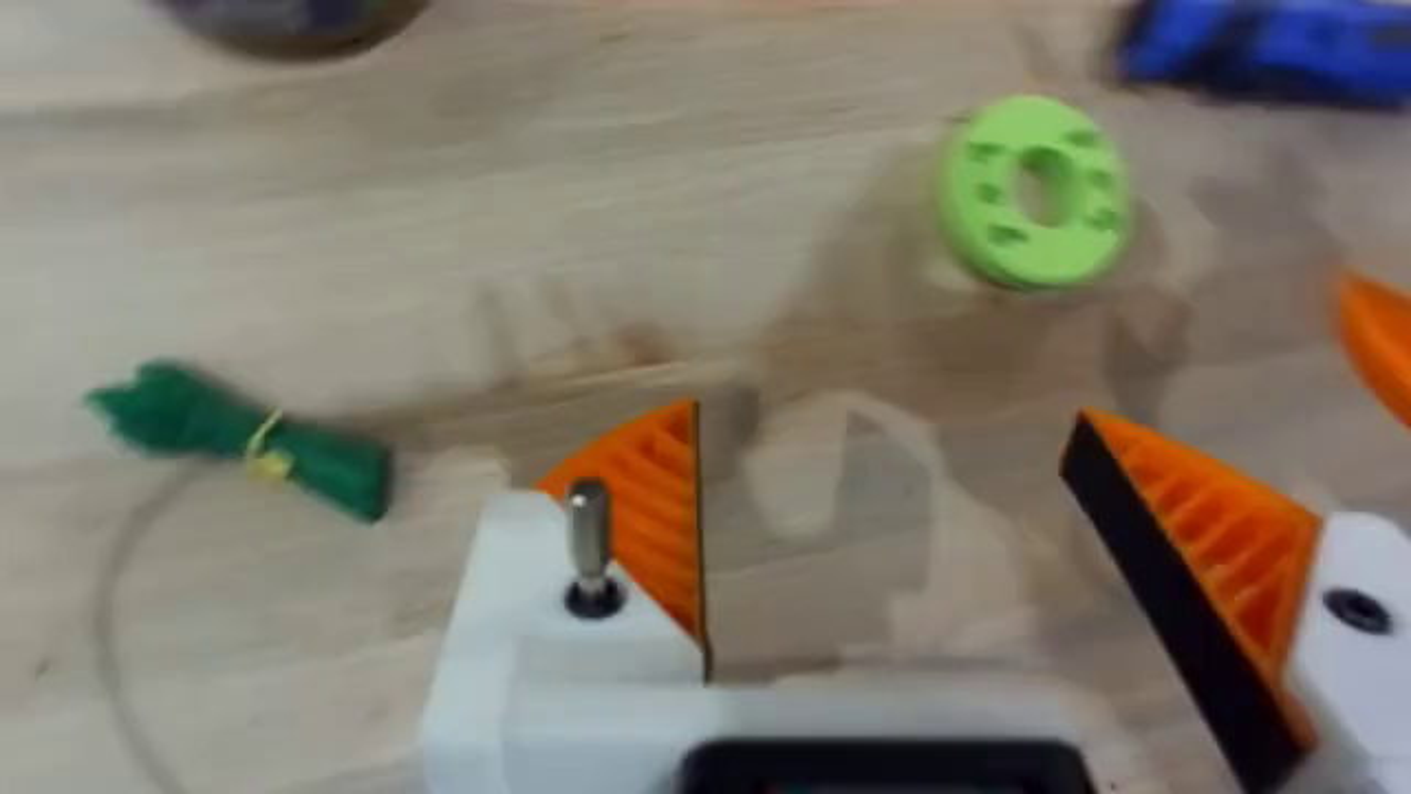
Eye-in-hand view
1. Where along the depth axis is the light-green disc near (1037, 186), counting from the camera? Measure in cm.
38.9 cm.
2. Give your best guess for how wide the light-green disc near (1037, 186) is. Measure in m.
0.091 m.
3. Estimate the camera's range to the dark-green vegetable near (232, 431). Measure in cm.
28.9 cm.
